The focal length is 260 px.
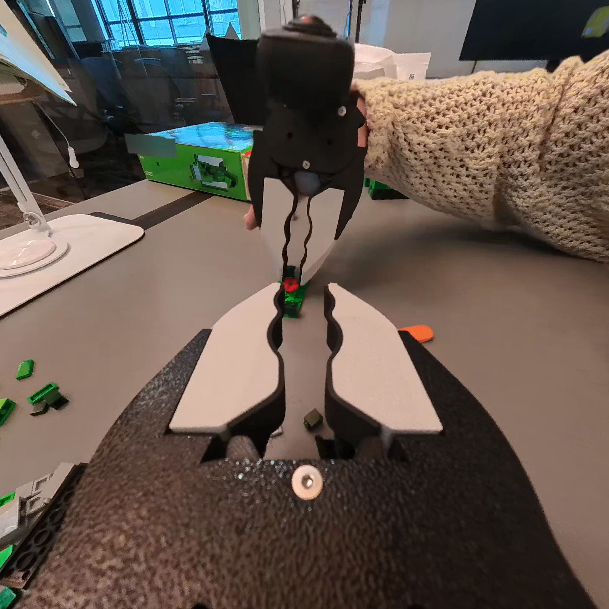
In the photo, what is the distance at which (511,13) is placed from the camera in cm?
174.7

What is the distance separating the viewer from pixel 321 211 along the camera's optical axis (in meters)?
0.215

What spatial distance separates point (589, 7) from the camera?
1.607 m

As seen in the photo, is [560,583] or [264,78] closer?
[560,583]

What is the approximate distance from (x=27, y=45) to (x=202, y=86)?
3.807 m

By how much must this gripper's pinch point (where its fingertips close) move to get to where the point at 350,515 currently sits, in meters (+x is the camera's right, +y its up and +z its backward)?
(0.007, -0.047, 0.099)

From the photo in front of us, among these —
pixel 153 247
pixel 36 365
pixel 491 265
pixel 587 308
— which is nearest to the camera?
pixel 36 365

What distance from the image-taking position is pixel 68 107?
246.7cm

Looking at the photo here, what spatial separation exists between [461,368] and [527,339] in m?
0.074

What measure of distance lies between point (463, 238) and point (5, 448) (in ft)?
1.568

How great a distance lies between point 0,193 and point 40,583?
3983mm

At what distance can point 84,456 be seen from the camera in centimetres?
15.5

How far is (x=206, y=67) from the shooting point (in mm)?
3107

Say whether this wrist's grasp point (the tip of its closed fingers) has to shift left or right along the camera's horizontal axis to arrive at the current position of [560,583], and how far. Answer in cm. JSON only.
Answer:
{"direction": "right", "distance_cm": 4.1}

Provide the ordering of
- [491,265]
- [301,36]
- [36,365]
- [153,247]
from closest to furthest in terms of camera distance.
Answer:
[301,36] → [36,365] → [491,265] → [153,247]

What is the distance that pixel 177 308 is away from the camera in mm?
250

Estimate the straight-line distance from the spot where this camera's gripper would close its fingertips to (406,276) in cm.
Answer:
18.2

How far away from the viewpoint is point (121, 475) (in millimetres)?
54

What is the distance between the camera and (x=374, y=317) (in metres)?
0.102

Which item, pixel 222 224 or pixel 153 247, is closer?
pixel 153 247

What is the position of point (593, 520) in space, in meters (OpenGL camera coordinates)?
(0.148, -0.111, -0.131)

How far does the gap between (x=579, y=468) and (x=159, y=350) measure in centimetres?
29.3

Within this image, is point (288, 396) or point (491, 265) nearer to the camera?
point (288, 396)

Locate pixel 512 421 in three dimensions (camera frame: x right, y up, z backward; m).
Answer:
(0.137, -0.077, -0.168)

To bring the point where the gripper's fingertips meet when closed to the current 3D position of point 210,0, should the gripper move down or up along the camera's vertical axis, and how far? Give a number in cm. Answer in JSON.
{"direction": "up", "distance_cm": 409.7}

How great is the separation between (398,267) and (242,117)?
4.290 ft

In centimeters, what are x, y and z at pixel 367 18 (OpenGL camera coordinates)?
(74.9, 340.4, -303.9)
